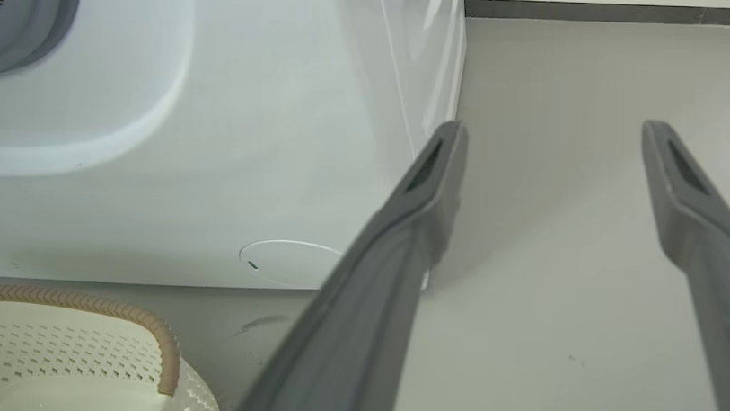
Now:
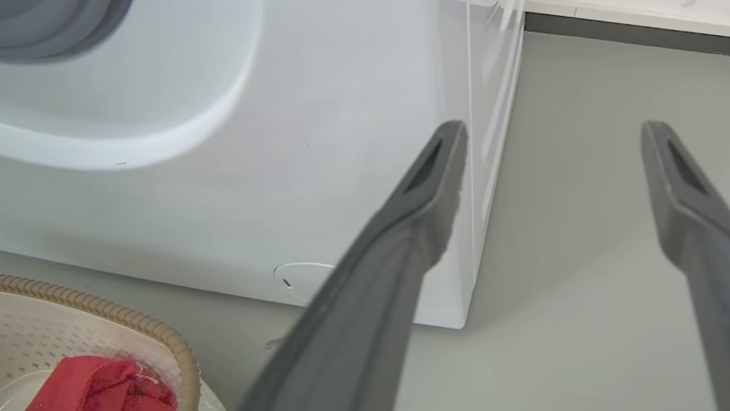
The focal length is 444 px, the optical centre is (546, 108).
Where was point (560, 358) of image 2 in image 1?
[517, 307]
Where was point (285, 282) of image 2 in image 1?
[252, 265]
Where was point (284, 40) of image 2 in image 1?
[215, 32]
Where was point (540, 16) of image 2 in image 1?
[480, 1]
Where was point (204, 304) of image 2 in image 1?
[176, 301]
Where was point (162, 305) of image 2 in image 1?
[134, 306]
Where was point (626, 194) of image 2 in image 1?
[571, 158]
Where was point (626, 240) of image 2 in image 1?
[572, 198]
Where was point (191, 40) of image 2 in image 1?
[133, 43]
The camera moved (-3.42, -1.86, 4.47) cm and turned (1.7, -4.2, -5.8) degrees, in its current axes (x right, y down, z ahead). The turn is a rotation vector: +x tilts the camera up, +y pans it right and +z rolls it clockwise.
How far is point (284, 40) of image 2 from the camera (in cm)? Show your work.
Match in image 1: (215, 32)
Lens distortion: small
With the camera's turn undone = (215, 32) rotated by (-1.7, 4.2, 5.8) degrees = (273, 19)
Parallax in y = 19 - 40 = -21 px
Pixels from centre = 19 - 108 = -89 px
Depth = (focal length * move down - pixels from centre * move ahead) / parallax = (444 * (-1.86) - (-89) * 4.47) / (-21) = (-825.84 - (-397.83)) / (-21) = -428.01 / (-21) = 20.4 cm
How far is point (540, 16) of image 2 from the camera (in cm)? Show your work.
Match in image 1: (480, 1)
Lens distortion: small
With the camera's turn undone = (480, 1) rotated by (-1.7, 4.2, 5.8) degrees = (524, 11)
Parallax in x = 524 - 540 = -16 px
Pixels from centre = 524 - 546 = -22 px
Depth = (focal length * move right - pixels from centre * move ahead) / parallax = (444 * (-3.42) - (-22) * 4.47) / (-16) = (-1518.48 - (-98.34)) / (-16) = -1420.14 / (-16) = 88.8 cm
